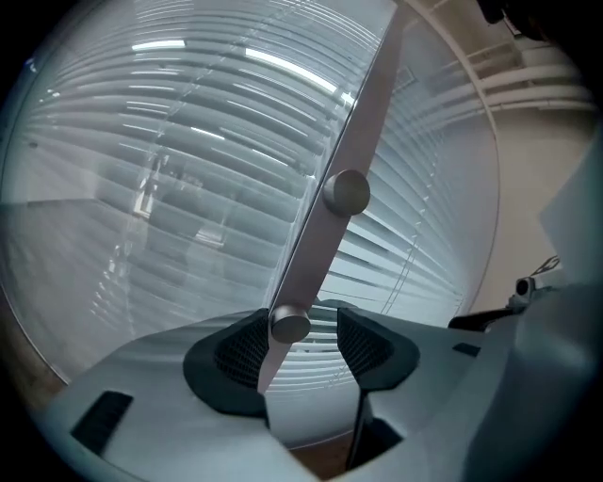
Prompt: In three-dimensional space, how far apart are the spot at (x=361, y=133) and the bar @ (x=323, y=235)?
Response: 9.1 cm.

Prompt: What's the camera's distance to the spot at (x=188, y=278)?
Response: 11.3 cm.

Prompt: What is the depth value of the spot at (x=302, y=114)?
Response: 11.5 cm.

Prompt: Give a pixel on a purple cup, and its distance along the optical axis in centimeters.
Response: Not visible.

